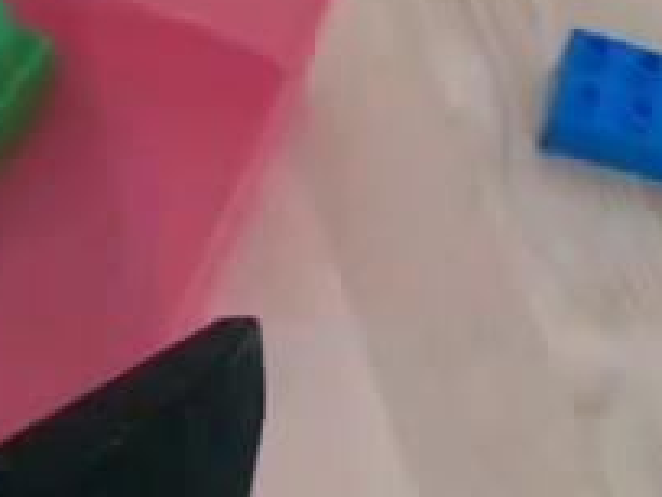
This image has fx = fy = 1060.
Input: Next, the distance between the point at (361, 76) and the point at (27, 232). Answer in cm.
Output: 10.1 cm
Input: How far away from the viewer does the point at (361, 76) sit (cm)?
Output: 30.8 cm
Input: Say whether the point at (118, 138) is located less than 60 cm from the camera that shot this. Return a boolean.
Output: true
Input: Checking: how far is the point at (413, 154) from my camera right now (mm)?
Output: 300 mm
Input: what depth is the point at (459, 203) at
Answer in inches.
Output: 11.6 in
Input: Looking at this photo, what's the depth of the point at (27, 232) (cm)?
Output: 28.5 cm
